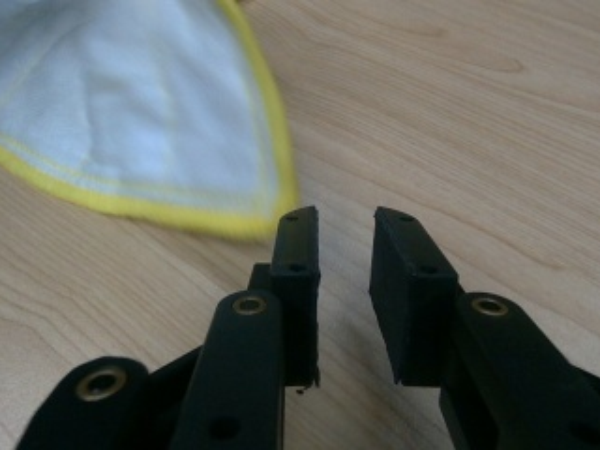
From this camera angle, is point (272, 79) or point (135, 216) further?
point (272, 79)

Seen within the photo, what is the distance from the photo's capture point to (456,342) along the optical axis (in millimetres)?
70

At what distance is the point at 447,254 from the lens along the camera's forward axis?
5.55 inches

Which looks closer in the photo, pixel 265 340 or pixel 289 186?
pixel 265 340

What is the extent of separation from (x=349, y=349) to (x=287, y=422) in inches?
1.08

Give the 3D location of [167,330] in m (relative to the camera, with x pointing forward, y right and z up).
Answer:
(0.127, -0.041, -0.033)

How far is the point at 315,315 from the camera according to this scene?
7.8 cm

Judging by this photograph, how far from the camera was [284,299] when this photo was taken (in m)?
0.076

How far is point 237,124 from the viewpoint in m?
0.165

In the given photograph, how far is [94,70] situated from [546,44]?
0.217m

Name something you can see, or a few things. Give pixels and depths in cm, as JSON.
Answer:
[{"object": "white cloth", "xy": [96, 92], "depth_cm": 17.6}]

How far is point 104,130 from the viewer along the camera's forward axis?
0.166 m

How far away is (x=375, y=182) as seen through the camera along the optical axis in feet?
0.514

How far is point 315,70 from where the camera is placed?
0.190 meters

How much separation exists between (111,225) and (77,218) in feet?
0.044

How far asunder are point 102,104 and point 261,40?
8.1 centimetres

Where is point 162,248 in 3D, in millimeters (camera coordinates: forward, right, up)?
(142, -48, -8)
